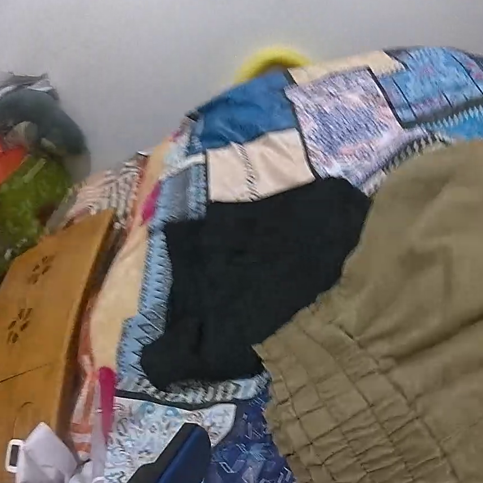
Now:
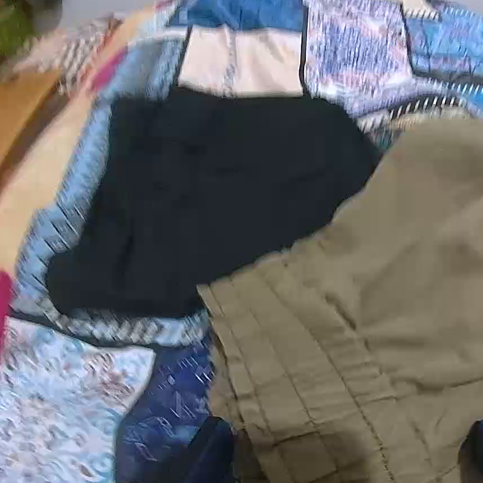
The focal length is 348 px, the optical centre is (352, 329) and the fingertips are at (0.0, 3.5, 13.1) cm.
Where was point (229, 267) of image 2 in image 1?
[276, 327]
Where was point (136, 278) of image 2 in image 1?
[210, 353]
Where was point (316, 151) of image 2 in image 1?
[330, 223]
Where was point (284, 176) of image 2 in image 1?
[309, 251]
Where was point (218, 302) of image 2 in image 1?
[267, 351]
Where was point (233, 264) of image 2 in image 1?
[278, 325]
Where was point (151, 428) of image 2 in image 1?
[231, 451]
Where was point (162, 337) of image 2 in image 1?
[239, 393]
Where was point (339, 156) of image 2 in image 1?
[348, 221]
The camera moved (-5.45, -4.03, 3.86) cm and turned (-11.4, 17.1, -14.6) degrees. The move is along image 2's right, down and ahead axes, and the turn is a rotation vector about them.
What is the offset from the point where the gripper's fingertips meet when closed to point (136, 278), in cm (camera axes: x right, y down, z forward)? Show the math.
Same point in image 1: (210, 353)
Lens distortion: too large to triangulate
Depth ~ 19.2 cm
Right of the camera ~ -14.0 cm
Down from the camera ~ -3.3 cm
Offset = (right, down, depth) - fingertips = (-14.0, -3.3, 19.2) - (0.0, 3.5, 13.1) = (-14.0, -6.8, 6.1) cm
Between the fingers? no
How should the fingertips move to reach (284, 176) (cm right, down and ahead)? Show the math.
Same point in image 1: (309, 251)
Lens distortion: too large to triangulate
Depth ~ 25.6 cm
Right of the camera ~ -5.4 cm
Down from the camera ~ -12.2 cm
Offset = (right, down, depth) - fingertips = (-5.4, -12.2, 25.6) - (0.0, 3.5, 13.1) = (-5.4, -15.7, 12.5) cm
Between the fingers? no
